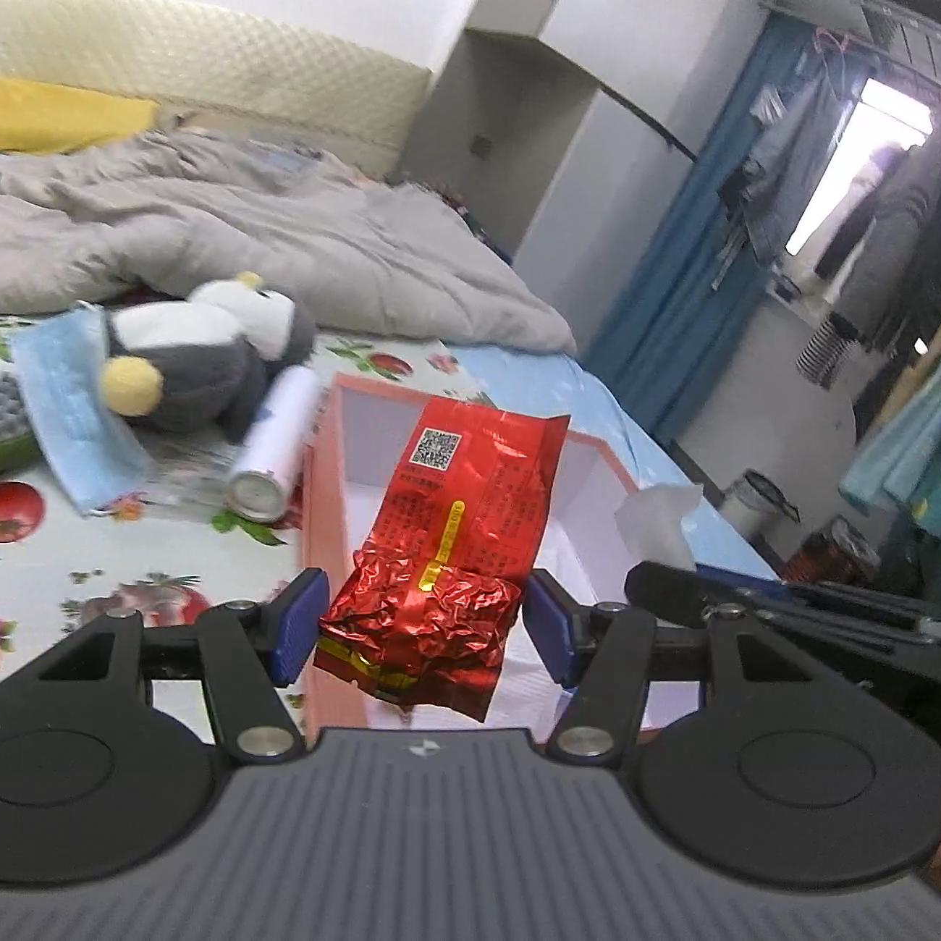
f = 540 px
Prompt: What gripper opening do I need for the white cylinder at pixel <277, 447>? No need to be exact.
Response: 5 centimetres.

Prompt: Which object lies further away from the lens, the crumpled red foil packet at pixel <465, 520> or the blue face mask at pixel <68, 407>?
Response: The blue face mask.

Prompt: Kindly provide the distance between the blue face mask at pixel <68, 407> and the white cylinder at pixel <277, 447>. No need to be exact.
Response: 20 centimetres.

